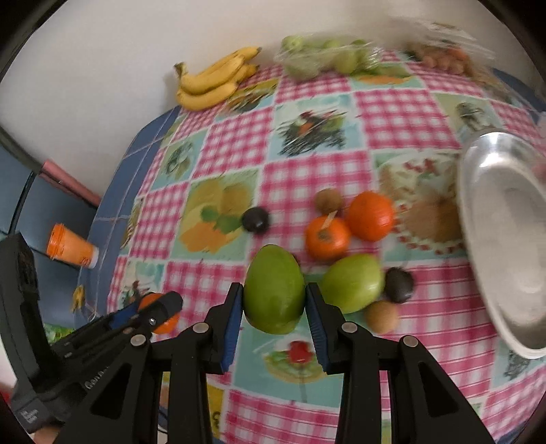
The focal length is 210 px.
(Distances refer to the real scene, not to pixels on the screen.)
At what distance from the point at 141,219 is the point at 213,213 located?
179 millimetres

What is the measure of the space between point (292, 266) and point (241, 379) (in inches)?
5.10

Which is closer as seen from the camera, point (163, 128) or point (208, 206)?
point (208, 206)

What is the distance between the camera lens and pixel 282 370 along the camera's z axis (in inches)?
5.91

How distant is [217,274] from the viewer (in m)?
0.213

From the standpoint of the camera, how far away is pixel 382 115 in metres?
0.204

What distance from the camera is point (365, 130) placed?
20.6 centimetres

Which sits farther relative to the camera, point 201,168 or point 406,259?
point 201,168

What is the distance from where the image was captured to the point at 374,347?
0.208 ft

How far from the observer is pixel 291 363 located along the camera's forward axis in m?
0.149

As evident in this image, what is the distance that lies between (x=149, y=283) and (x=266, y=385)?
205mm

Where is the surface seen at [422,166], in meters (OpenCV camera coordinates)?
(0.153, -0.069, 0.164)

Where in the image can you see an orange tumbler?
[70, 246]

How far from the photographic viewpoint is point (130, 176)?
1.421 feet

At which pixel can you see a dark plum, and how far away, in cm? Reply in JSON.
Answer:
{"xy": [399, 285], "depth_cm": 12.5}

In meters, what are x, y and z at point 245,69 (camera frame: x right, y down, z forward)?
(-0.056, -0.354, 0.343)

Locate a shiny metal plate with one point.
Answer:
(505, 239)

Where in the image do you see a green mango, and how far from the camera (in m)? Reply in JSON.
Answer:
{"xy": [275, 294], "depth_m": 0.105}

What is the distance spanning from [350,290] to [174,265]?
21.0 centimetres

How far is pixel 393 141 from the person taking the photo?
0.612ft

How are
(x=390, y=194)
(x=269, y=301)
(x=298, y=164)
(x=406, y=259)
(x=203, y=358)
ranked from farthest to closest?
1. (x=298, y=164)
2. (x=390, y=194)
3. (x=406, y=259)
4. (x=269, y=301)
5. (x=203, y=358)
